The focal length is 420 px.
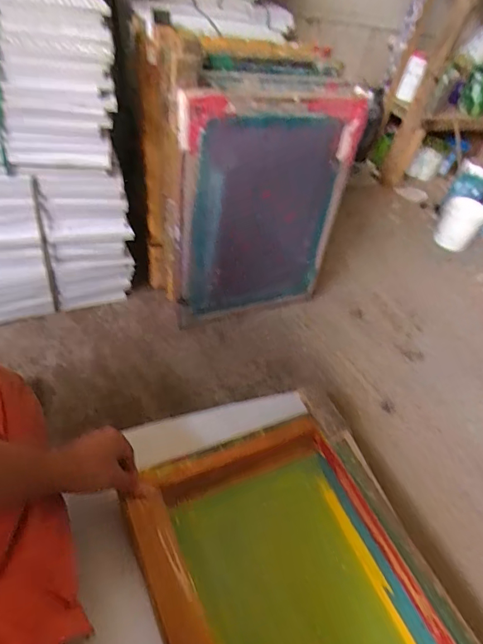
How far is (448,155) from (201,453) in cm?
134.4

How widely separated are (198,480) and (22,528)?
0.235 meters

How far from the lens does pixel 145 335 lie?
0.837m

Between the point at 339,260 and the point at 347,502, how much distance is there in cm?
60.9

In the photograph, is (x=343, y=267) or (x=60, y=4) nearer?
(x=60, y=4)

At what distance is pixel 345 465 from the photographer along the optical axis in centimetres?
65.3

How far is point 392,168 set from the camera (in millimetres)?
1416

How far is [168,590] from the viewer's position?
0.540m

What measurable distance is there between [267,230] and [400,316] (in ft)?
1.336

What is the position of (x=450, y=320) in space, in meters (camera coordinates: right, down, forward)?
(0.514, -0.005, 1.039)

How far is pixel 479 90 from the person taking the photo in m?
1.272

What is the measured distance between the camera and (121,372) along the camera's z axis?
2.585 feet

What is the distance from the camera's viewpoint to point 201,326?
874 millimetres

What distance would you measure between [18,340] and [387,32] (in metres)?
1.396

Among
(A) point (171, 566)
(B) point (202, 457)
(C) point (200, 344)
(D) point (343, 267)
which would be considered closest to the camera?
(A) point (171, 566)

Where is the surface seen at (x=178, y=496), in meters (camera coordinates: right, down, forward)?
(-0.087, 0.240, 0.582)

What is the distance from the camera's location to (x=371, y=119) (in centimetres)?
135.9

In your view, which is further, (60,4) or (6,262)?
(6,262)

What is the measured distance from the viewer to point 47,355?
785 millimetres

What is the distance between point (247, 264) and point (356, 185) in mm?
728

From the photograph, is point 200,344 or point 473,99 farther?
point 473,99

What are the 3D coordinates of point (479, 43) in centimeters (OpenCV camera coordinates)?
(76.2, -89.0, 135.1)

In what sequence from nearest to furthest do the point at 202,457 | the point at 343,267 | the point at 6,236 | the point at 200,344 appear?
the point at 202,457 < the point at 6,236 < the point at 200,344 < the point at 343,267
